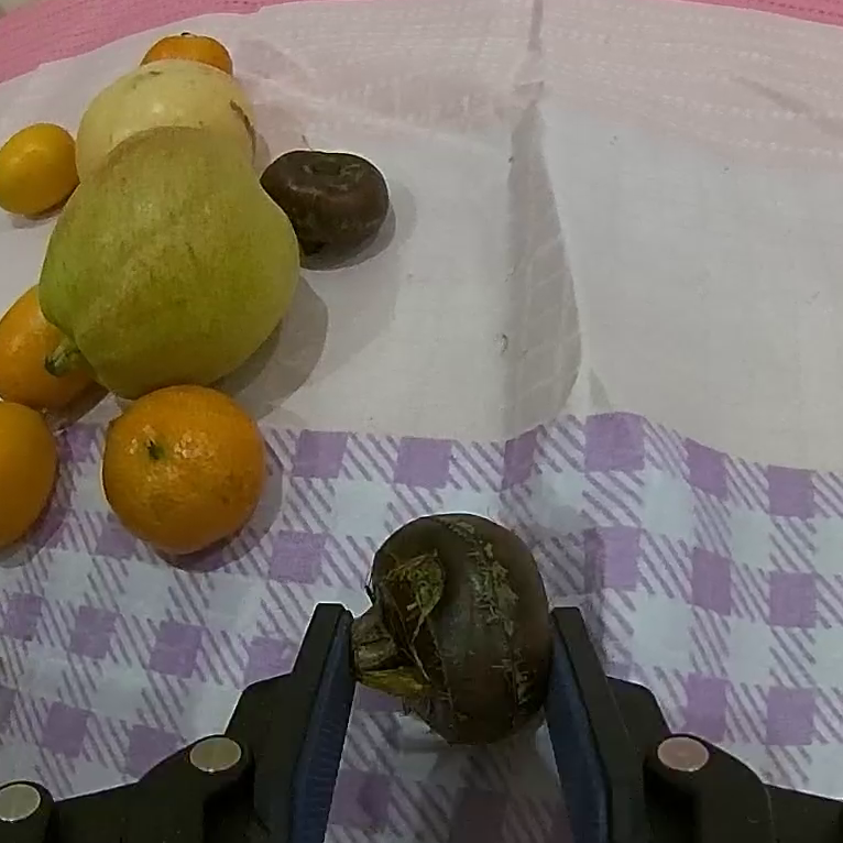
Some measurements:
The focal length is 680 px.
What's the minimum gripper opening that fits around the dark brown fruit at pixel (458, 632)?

About 3.2 centimetres

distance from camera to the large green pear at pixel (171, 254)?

About 12.5 centimetres

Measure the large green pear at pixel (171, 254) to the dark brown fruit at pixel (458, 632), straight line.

About 9.2 centimetres

